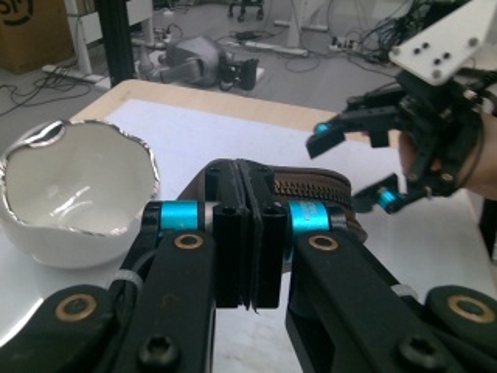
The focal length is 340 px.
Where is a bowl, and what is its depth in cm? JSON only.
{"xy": [75, 187], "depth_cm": 33.3}
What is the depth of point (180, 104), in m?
0.605
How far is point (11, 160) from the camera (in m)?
0.264
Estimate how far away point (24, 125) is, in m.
1.720
